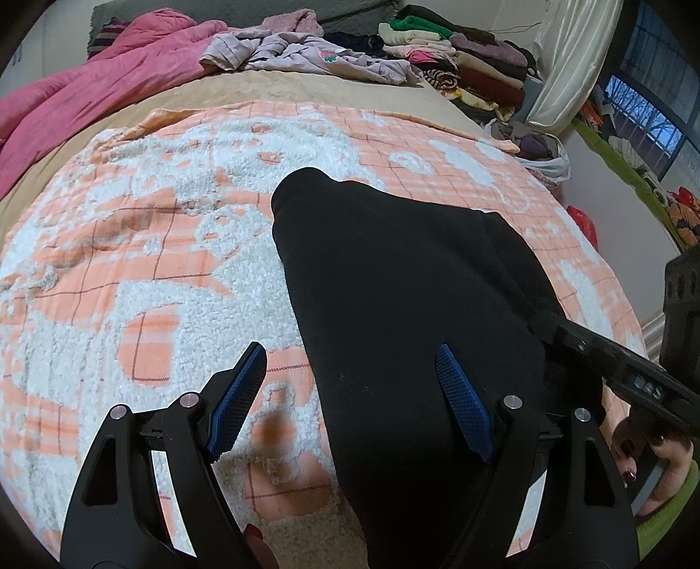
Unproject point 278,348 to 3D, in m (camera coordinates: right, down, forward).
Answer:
(-0.044, 0.043, 0.159)

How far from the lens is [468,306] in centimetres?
14.5

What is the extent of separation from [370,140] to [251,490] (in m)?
0.41

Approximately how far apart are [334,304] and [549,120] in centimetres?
178.5

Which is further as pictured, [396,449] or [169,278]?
[169,278]

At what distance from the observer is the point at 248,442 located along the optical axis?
12.2 centimetres

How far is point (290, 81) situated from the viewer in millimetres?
522

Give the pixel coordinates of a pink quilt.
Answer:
(88, 88)

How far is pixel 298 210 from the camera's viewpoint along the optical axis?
0.18 metres

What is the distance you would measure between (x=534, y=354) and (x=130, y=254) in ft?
1.00

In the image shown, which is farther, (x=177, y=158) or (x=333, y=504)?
(x=177, y=158)

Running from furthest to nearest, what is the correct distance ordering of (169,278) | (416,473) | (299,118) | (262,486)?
1. (299,118)
2. (169,278)
3. (262,486)
4. (416,473)

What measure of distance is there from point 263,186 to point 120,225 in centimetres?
14.3

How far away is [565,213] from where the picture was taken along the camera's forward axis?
0.41 meters

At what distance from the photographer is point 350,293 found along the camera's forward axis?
5.32 inches

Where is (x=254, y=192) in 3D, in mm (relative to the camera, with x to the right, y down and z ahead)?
(-89, -81, 235)

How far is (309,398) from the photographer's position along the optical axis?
0.14m

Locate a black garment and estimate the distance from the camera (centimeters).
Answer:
(394,307), 13.4 centimeters

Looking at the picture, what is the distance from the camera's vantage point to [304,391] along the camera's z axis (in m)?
0.15
